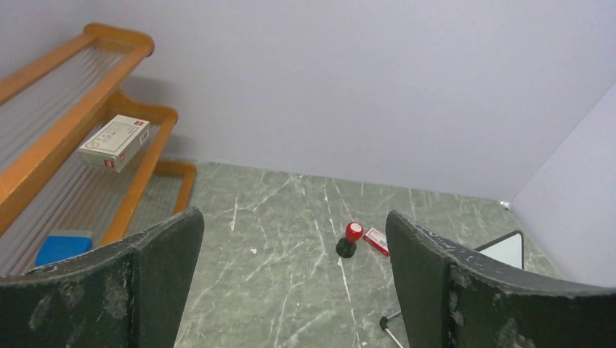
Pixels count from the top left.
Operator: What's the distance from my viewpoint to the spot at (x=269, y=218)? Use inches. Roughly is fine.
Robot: 27 in
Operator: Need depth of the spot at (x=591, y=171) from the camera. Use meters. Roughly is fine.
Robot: 0.81 m
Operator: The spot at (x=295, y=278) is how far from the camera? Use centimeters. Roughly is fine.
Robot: 59 cm
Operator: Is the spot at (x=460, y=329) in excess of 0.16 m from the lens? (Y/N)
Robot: N
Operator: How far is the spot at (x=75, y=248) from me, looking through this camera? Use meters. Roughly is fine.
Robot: 0.35 m
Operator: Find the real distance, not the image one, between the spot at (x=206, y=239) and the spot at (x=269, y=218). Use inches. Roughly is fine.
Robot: 6 in
